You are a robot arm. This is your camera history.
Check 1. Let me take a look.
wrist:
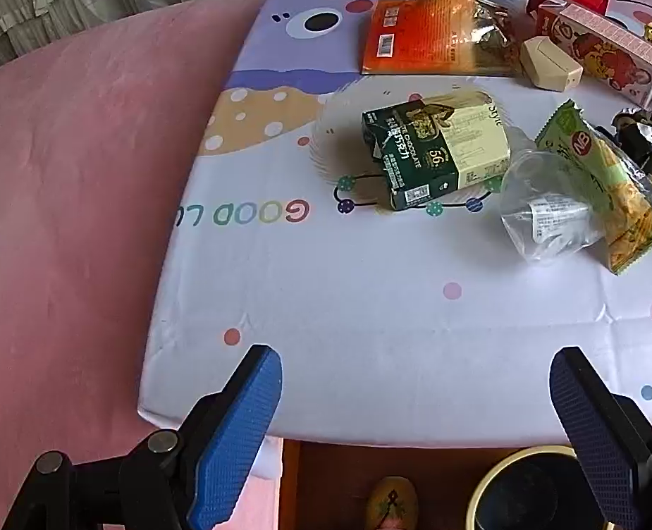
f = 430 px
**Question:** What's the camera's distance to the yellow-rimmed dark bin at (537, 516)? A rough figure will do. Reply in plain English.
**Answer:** Looks like 65 centimeters.

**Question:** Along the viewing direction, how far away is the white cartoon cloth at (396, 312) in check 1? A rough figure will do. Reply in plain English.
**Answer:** 28 centimeters, roughly.

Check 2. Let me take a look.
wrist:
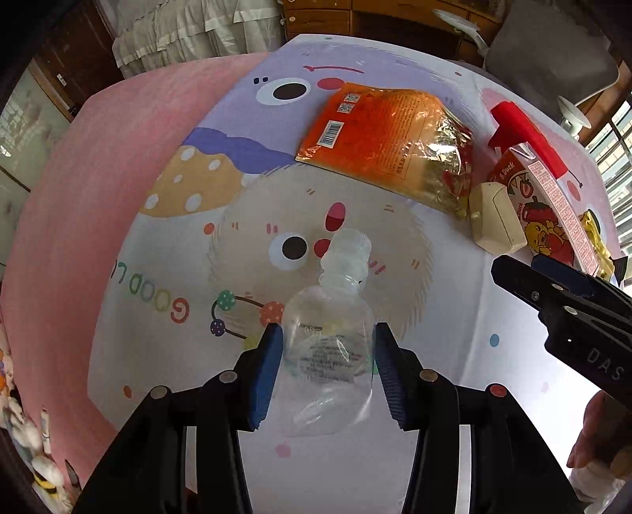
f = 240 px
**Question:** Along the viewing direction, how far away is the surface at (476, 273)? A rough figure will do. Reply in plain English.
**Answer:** About 17 centimeters from the camera.

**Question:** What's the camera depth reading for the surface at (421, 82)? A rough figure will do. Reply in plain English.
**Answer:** Looks like 24 centimeters.

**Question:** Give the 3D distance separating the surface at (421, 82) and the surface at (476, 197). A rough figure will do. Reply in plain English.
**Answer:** Best guess: 21 centimeters.

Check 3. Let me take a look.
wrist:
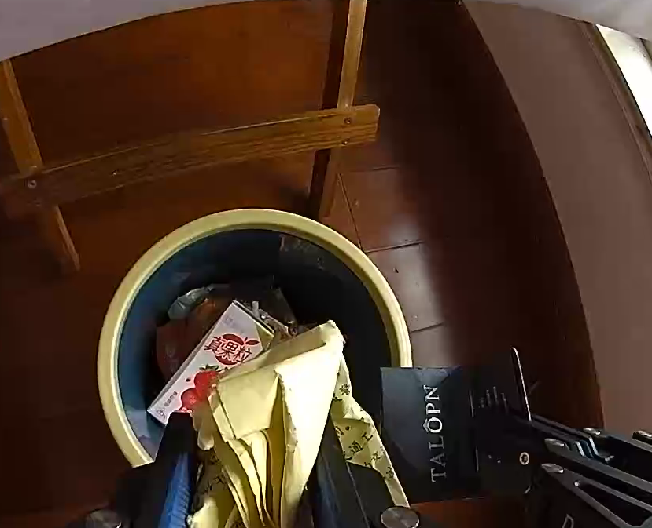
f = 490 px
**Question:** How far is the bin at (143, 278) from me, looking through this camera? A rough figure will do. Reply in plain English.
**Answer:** 36 centimeters, roughly.

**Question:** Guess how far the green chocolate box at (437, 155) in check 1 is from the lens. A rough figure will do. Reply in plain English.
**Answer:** Somewhere near 28 centimeters.

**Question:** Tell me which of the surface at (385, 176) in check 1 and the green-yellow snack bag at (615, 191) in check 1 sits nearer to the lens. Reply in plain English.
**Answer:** The green-yellow snack bag at (615, 191) in check 1, it seems.

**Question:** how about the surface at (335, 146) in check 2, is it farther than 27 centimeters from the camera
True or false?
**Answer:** False

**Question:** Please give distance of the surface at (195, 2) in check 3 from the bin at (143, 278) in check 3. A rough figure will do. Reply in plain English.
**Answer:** I'd say 26 centimeters.

